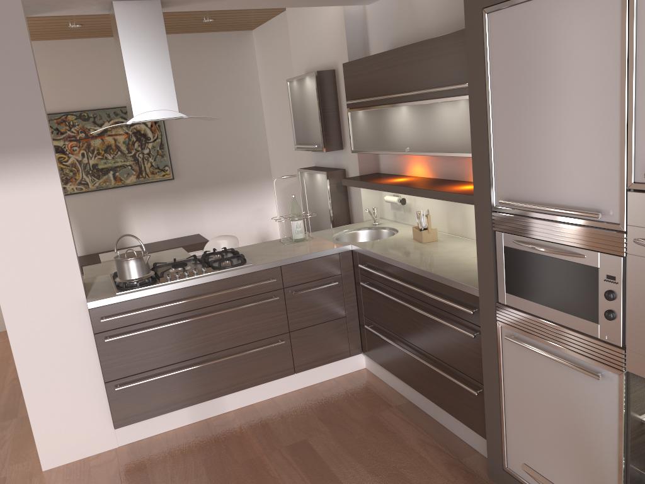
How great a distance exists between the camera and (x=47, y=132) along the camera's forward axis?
2.83 meters

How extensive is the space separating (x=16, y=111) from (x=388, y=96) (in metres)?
1.96

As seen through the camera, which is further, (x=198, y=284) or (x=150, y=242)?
(x=150, y=242)

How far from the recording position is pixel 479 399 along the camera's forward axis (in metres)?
2.63

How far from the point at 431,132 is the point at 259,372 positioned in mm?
1760

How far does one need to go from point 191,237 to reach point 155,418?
291cm

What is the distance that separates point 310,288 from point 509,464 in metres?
1.52

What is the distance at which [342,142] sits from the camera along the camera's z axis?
4308 millimetres

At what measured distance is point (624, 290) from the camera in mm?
1765

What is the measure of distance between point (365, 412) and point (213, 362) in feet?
3.08

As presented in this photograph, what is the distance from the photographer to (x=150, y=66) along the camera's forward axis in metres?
3.05

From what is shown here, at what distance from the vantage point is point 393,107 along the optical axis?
10.8 ft

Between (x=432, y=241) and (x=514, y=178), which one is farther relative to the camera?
(x=432, y=241)

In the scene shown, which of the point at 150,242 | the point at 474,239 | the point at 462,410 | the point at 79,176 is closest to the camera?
the point at 462,410

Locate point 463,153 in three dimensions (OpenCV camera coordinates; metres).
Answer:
(0.70, -0.44, 2.77)

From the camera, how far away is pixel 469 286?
8.31 feet

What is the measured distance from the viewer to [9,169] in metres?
2.79

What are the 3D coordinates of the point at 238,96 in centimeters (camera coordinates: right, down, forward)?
(-92, -160, 614)

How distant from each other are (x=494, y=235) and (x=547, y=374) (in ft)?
1.88

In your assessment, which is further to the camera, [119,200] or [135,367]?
[119,200]

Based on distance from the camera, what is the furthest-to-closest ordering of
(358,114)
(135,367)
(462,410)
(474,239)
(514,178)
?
(358,114) > (474,239) > (135,367) > (462,410) > (514,178)

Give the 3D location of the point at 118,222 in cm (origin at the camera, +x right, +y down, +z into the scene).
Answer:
(-213, -20, 583)

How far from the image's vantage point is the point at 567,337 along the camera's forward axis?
2.01 m
